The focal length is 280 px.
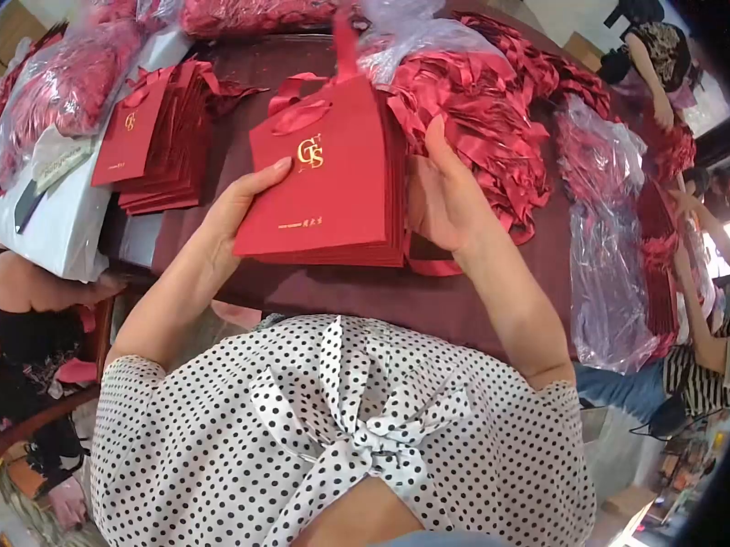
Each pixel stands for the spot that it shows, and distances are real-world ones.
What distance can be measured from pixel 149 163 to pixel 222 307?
750 mm

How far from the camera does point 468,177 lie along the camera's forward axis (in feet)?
0.691

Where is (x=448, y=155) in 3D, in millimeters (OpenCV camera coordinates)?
(67, -92, 199)

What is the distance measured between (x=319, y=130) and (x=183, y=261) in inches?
7.02

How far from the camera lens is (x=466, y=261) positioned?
0.257 metres

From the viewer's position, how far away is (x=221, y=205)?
0.222 meters

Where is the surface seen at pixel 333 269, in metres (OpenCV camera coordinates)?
(-0.039, -0.005, 0.338)

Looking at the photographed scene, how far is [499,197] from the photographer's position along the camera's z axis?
35.8 centimetres

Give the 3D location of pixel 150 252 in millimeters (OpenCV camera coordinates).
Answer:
(-298, -30, 306)

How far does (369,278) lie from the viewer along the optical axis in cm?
34.0

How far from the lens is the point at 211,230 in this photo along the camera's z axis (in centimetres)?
22.9

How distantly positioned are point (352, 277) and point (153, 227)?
0.292 m

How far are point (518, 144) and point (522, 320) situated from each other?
24.7 cm

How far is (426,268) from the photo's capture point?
0.364m

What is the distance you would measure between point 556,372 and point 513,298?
130 mm

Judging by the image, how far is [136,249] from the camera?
30.1 centimetres

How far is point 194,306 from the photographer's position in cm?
25.1
